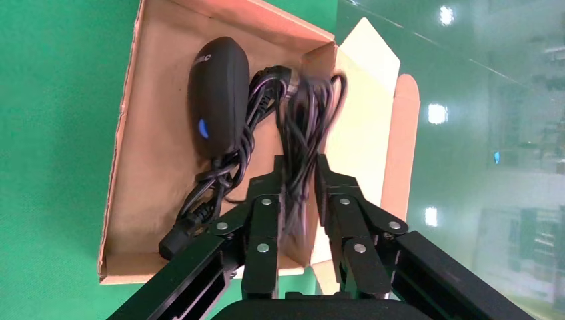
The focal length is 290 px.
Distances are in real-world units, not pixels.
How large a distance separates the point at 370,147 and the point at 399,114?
83 millimetres

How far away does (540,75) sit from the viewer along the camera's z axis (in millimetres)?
739

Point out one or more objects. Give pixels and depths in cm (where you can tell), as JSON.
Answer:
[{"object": "black mouse", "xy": [219, 93], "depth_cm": 23.7}, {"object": "power cord", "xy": [200, 201]}]

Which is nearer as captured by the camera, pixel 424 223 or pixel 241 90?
pixel 241 90

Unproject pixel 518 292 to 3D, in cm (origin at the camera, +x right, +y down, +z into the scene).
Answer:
(57.3, 31.6, 70.4)

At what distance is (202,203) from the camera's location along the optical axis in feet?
0.885

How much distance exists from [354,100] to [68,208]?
31.7cm

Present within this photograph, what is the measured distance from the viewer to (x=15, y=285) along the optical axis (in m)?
0.210

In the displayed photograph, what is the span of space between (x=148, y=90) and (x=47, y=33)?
79mm

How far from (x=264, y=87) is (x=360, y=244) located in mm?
219

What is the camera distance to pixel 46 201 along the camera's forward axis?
0.718ft

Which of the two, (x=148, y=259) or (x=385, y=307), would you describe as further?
(x=148, y=259)

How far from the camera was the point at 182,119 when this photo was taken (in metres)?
0.265

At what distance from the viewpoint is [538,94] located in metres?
0.735

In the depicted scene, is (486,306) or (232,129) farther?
(232,129)

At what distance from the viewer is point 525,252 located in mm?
718

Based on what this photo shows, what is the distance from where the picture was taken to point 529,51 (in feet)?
2.291

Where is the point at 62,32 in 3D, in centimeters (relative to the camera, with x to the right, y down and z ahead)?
(-17.3, -10.2, 22.5)
